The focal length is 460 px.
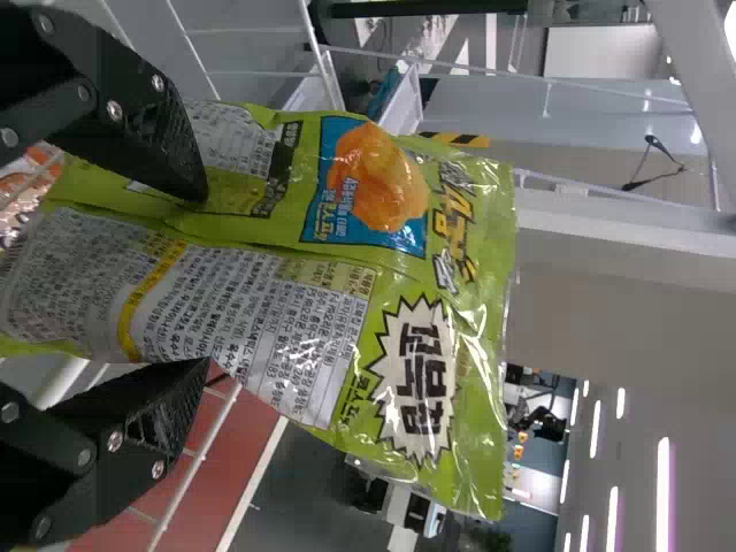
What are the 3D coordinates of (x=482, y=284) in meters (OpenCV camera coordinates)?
(0.041, 0.004, 0.170)

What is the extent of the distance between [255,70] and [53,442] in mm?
1842

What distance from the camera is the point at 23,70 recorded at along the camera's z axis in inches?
3.76

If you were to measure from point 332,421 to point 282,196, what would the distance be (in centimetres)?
7.7

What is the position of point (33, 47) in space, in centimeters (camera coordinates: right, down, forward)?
(-7.0, -4.7, 9.3)

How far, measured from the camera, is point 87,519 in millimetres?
96

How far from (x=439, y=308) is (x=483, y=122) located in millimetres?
2108

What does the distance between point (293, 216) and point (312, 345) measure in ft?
0.148

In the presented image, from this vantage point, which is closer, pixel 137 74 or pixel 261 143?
pixel 137 74

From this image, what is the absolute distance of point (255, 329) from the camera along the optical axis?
137 millimetres

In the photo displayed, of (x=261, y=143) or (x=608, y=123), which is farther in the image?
(x=608, y=123)

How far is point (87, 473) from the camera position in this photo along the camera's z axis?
0.318ft

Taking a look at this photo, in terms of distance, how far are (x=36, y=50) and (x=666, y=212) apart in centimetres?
24.4

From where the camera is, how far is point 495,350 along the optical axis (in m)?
0.166

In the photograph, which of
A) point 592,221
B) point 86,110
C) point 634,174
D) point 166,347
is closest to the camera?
point 86,110

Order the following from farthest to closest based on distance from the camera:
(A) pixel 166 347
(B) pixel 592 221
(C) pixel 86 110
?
(B) pixel 592 221
(A) pixel 166 347
(C) pixel 86 110

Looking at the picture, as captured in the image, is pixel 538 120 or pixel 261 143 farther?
pixel 538 120

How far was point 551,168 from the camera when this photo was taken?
186.5 cm

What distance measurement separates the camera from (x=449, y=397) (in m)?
0.149

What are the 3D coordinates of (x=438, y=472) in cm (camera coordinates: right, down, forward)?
(2.1, 6.4, 14.4)

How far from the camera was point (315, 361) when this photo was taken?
0.137m

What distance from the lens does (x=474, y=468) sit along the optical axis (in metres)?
0.151

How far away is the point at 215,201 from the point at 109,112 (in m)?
0.052
